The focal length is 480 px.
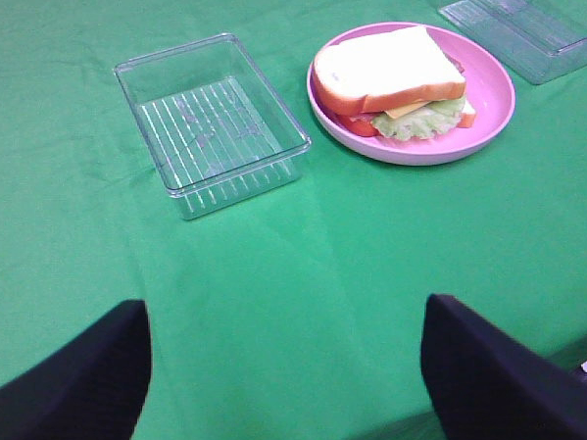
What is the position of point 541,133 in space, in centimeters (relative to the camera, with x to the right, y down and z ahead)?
(25.3, -8.8, 50.0)

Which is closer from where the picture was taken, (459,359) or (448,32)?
(459,359)

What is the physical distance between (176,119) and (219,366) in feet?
0.891

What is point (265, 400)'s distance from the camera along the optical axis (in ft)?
1.125

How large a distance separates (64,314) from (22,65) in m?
0.341

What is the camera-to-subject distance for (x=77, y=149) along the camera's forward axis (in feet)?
1.577

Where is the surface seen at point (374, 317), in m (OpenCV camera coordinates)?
(0.063, 0.075, 0.380)

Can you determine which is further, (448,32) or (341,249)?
(448,32)

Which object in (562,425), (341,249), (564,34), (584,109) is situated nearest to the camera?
(562,425)

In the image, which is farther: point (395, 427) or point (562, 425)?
point (395, 427)

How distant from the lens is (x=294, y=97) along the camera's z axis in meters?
0.530

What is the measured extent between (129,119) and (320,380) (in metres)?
0.332

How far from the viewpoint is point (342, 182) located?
0.460m

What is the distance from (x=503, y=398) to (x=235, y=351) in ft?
0.972

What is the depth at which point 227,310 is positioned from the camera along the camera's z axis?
15.02 inches

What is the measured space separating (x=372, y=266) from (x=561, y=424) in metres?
0.340

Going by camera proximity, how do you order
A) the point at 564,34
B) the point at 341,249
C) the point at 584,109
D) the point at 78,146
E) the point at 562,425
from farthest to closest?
1. the point at 564,34
2. the point at 584,109
3. the point at 78,146
4. the point at 341,249
5. the point at 562,425

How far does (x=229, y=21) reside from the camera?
2.020 ft

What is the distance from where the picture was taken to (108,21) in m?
0.612

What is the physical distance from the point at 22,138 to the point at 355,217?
0.346m

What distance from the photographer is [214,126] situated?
1.645 feet

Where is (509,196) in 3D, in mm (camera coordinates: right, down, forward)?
(198, -22, 452)

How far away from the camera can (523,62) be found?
545 millimetres
